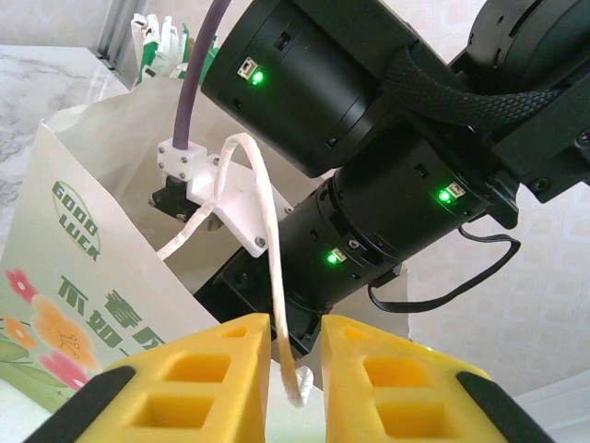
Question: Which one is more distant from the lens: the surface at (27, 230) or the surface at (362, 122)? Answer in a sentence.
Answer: Ranking the surface at (27, 230) and the surface at (362, 122) by depth, the farther comes out as the surface at (27, 230).

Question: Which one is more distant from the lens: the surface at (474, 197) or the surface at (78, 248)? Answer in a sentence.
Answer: Ranking the surface at (474, 197) and the surface at (78, 248) by depth, the farther comes out as the surface at (78, 248).

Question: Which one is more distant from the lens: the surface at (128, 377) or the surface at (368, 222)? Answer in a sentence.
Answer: Ranking the surface at (128, 377) and the surface at (368, 222) by depth, the farther comes out as the surface at (368, 222).

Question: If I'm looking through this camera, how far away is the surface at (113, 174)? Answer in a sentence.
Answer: The depth of the surface at (113, 174) is 8.6 inches.

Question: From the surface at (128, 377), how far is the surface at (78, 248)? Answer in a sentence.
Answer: Between the surface at (128, 377) and the surface at (78, 248), the distance is 4.7 inches.

